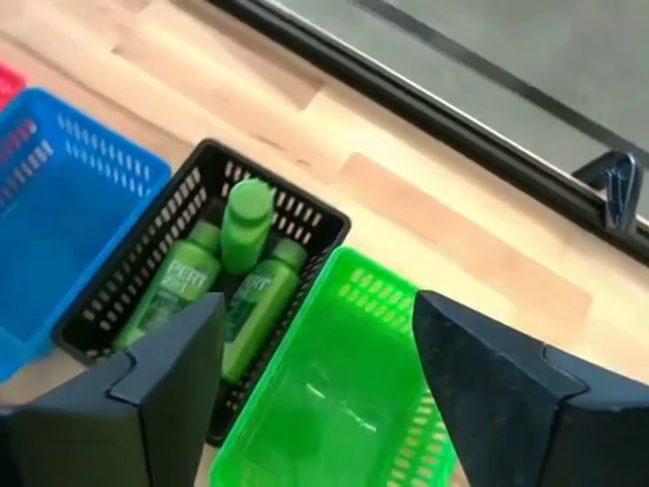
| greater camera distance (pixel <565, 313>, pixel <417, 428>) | Pixel <565, 313> |
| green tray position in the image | <329, 392> |
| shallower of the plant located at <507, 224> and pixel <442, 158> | Plant not visible |
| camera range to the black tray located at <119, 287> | 26.3 centimeters |
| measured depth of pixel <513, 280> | 36.0 centimeters |
